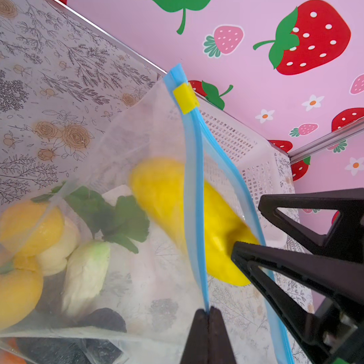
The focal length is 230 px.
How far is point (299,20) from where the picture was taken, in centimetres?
The camera is 48.9 cm from point (299,20).
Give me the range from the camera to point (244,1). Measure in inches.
Somewhere near 18.5 in.
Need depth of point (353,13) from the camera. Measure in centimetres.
46.7 cm or so.
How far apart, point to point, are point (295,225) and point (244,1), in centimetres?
Straight line: 48.1 cm.
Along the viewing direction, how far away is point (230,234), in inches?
Depth: 6.3 in.
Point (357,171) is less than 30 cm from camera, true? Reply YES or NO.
NO
